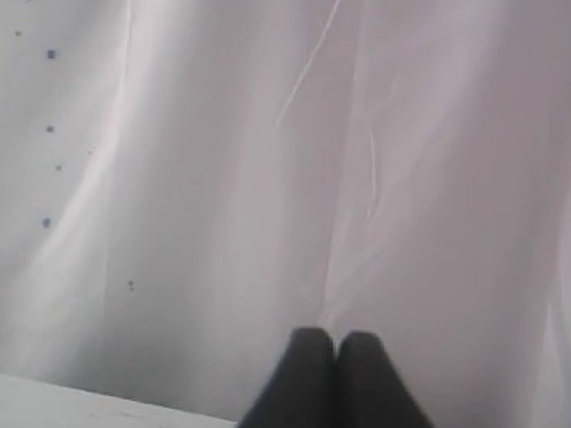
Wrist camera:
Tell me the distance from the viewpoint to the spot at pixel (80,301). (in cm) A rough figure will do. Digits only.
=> 93
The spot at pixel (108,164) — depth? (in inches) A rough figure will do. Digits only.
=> 35
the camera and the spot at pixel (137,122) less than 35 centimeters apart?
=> No
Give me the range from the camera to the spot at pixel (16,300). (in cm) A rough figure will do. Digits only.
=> 95
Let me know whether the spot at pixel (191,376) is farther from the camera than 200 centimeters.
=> No
